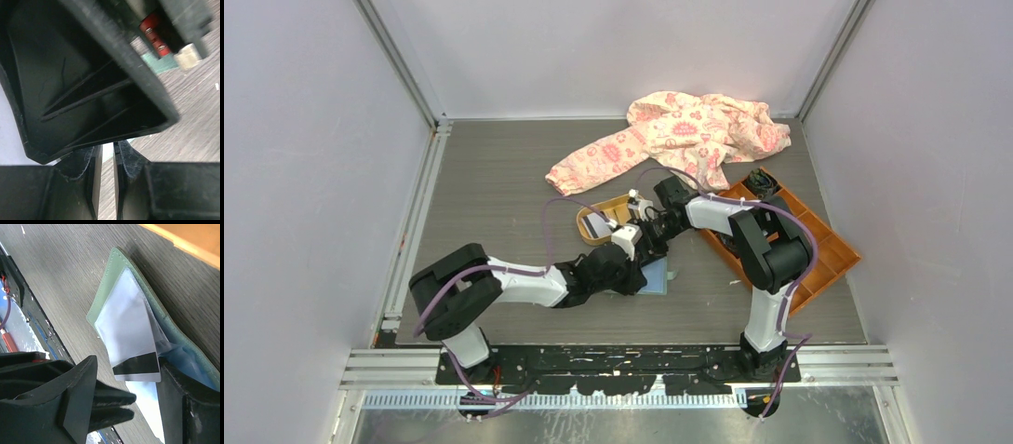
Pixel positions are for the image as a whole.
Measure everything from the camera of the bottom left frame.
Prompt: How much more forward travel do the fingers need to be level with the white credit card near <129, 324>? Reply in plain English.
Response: Around 1.8 centimeters forward.

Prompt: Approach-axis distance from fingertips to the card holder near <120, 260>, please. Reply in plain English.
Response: Roughly 4.7 centimeters.

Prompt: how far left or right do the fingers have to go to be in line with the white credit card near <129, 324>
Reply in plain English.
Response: 0.4 centimeters right, roughly.

